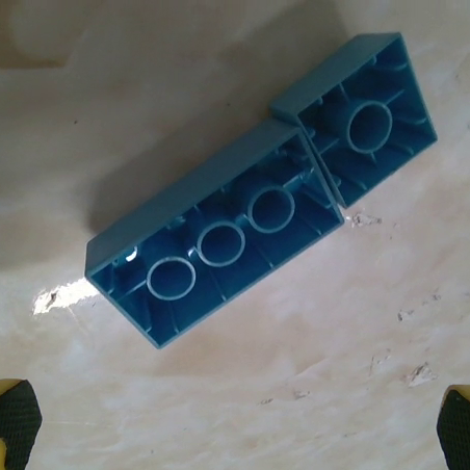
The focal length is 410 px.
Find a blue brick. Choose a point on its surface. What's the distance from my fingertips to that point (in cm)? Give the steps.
Where the fingertips would meet: pixel (236, 402), depth ≈ 9.4 cm
Blue brick: pixel (359, 109), depth ≈ 10.1 cm
Forward = object depth - fingertip depth = 10.1 - 9.4 = 0.7 cm
Right of the fingertips ≈ 3.0 cm
Down from the fingertips ≈ -7.0 cm
Distance = √(forward² + right² + down²) = √(0.7² + 3.0² + (-7.0)²) = 7.6 cm
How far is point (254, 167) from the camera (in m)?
0.11
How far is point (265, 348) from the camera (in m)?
0.16
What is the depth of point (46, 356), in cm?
13.3
